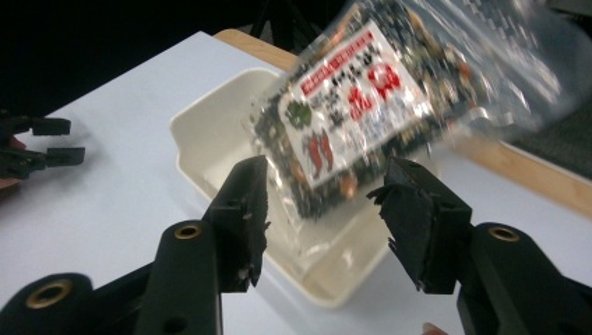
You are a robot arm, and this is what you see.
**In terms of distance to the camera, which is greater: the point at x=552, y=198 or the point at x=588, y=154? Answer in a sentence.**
The farther one is the point at x=588, y=154.

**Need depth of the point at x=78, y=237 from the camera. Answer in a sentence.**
The depth is 33.7 cm.

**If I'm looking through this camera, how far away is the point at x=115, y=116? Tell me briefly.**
Looks like 46.2 cm.

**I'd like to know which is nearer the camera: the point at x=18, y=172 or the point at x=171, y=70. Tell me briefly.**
Going with the point at x=18, y=172.

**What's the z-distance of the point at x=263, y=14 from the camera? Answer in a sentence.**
The depth is 146.8 cm.

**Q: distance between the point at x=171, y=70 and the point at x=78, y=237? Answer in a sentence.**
The distance is about 31.1 cm.

